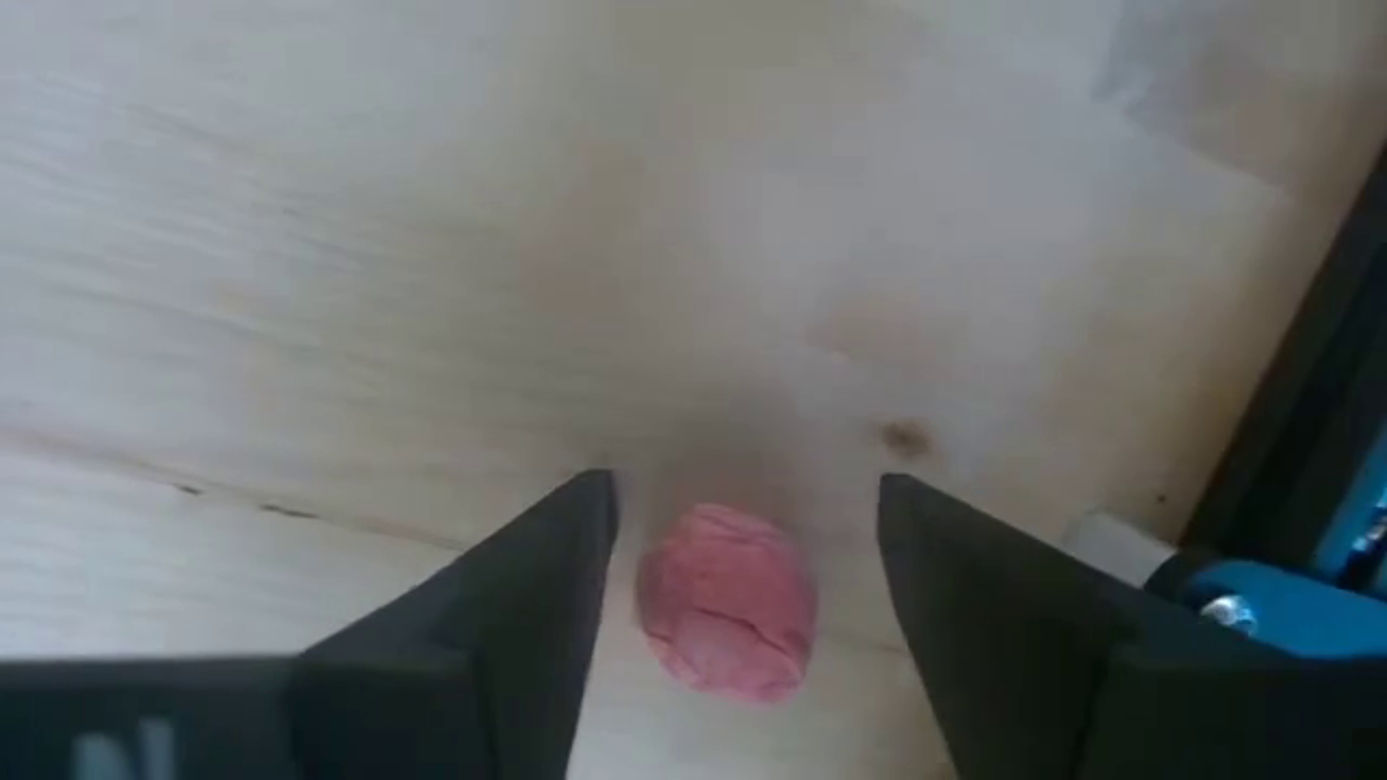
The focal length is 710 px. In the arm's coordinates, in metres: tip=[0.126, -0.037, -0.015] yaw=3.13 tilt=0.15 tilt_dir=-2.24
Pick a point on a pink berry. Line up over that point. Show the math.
Pink berry: at (729, 603)
Spot straight below the gripper: (761, 508)
Error right in the picture ≈ -0.008 m
Error up in the picture ≈ -0.004 m
Picture right, in the arm's axes = (cos(yaw), sin(yaw)) = (cos(3.13), sin(3.13)) = (-1.000, 0.012)
Picture up, in the arm's axes = (-sin(yaw), cos(yaw)) = (-0.012, -1.000)
Move = error right × picture right + error up × picture up = -0.008 × (-1.000, 0.012) + (-0.004) × (-0.012, -1.000) = (0.008, 0.004) m
New position = tip + move = (0.126, -0.037) + (0.008, 0.004) = (0.134, -0.033) m
Distance to move = √(0.008² + 0.004²) = 0.009 m
Lined up before the move (within 0.02 m)? 0.009 < 0.02, so yes
